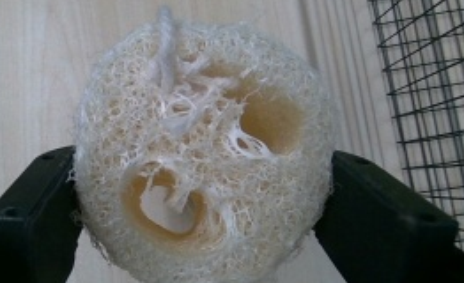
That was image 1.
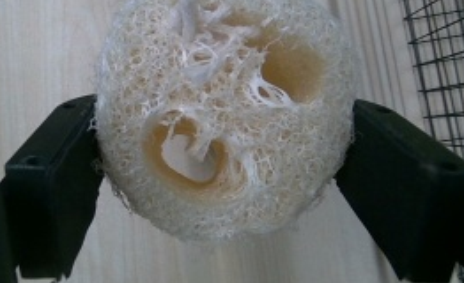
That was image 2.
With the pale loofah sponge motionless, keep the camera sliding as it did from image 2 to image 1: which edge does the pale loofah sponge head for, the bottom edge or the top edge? the bottom edge
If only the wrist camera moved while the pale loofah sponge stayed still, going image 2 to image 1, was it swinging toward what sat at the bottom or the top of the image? the top
